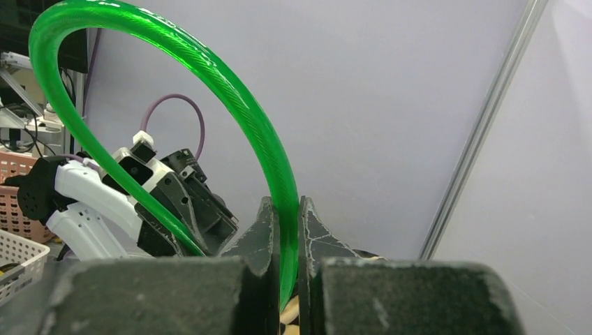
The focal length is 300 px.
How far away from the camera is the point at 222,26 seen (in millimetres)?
687

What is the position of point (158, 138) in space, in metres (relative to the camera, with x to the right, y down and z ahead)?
(-0.338, -0.074, 0.745)

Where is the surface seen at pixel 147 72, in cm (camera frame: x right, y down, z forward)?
(-33.9, -22.3, 69.3)

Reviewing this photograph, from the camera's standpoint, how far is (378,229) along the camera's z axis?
36.39 inches

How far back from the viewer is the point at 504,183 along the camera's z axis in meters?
0.76

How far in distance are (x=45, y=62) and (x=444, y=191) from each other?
0.97 m

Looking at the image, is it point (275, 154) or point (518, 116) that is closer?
point (275, 154)

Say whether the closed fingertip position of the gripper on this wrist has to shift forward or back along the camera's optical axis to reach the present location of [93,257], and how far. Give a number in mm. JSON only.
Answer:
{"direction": "forward", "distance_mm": 358}

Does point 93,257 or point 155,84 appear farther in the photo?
point 155,84

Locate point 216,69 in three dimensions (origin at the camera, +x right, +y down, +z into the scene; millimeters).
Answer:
(-27, -35, 105)

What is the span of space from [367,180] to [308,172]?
6.94 inches

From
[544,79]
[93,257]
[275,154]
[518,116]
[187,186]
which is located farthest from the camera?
[518,116]

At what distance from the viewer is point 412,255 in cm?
97.7

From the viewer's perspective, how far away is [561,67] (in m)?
0.67

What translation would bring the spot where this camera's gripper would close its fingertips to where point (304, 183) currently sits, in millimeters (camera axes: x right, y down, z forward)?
(28, 24, 690)

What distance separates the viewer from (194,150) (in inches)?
30.15

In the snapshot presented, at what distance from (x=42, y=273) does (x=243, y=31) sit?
2.374 feet

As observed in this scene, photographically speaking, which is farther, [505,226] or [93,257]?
[505,226]

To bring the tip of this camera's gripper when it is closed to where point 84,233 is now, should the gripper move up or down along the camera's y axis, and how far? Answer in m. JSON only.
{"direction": "down", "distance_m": 0.092}

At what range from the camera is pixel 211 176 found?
79.7 cm

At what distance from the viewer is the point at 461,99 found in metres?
0.82

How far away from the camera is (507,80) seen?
78.7 cm

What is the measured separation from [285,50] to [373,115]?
28.2 cm

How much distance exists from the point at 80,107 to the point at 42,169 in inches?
10.36

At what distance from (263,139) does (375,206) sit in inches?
32.76

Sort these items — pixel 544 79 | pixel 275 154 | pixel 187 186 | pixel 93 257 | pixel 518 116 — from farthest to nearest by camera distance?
pixel 518 116
pixel 544 79
pixel 93 257
pixel 187 186
pixel 275 154

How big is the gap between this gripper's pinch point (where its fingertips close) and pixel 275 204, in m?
0.03
